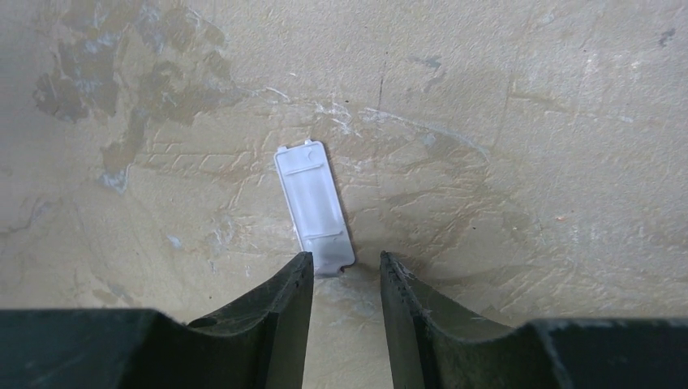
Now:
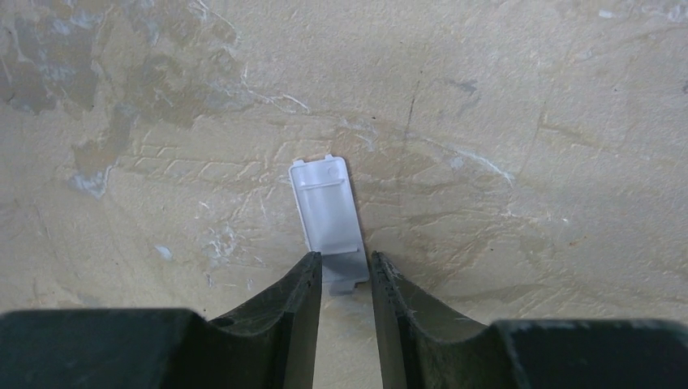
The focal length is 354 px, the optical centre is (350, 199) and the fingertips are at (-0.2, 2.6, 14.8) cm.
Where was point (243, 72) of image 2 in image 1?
[232, 70]
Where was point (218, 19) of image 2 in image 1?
[209, 24]
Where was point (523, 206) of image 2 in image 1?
[502, 180]
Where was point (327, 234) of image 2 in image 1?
[312, 219]
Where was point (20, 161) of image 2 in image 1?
[63, 164]
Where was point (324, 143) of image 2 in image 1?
[305, 129]
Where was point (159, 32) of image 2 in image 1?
[163, 42]
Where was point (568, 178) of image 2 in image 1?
[546, 148]
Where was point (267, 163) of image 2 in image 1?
[256, 152]
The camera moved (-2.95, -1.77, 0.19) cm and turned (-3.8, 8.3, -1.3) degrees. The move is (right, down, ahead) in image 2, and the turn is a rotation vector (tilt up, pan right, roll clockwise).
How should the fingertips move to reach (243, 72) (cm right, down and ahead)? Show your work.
In image 1: (232, 70)
Lens distortion: small
Without the rotation = (232, 70) rotated by (3.8, -8.3, 1.3) degrees = (171, 30)
Shift in x = 171 - 243 = -72 px
Pixels from centre = 171 - 350 = -179 px
Depth = (focal length * move right - pixels from centre * move ahead) / shift = (354 * (-2.95) - (-179) * 0.19) / (-72) = (-1044.3 - (-34.01)) / (-72) = -1010.29 / (-72) = 14.0 cm
Right of the camera = (x - centre x) * depth / focal length = (243 - 350) * 14.0 / 354 = -4.2 cm
Down from the camera = (y - centre y) * depth / focal length = (72 - 199) * 14.0 / 354 = -5.0 cm
Offset = (right, down, depth) - fingertips = (-4.2, -5.0, 14.0) - (-0.2, 2.6, 14.8) = (-4.0, -7.6, -0.8) cm
If I closed now, would that point be between the fingertips? no
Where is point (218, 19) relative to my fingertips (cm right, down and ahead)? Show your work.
In image 1: (209, 24)
Lens distortion: small
Without the rotation = (209, 24) rotated by (3.8, -8.3, 1.3) degrees = (143, -25)
Shift in x = 143 - 218 = -75 px
Pixels from centre = 143 - 350 = -207 px
Depth = (focal length * move right - pixels from centre * move ahead) / shift = (354 * (-2.95) - (-207) * 0.19) / (-75) = (-1044.3 - (-39.33)) / (-75) = -1004.97 / (-75) = 13.4 cm
Right of the camera = (x - centre x) * depth / focal length = (218 - 350) * 13.4 / 354 = -5.0 cm
Down from the camera = (y - centre y) * depth / focal length = (19 - 199) * 13.4 / 354 = -6.8 cm
Offset = (right, down, depth) - fingertips = (-5.0, -6.8, 13.4) - (-0.2, 2.6, 14.8) = (-4.8, -9.4, -1.4) cm
If I closed now, would that point be between the fingertips? no
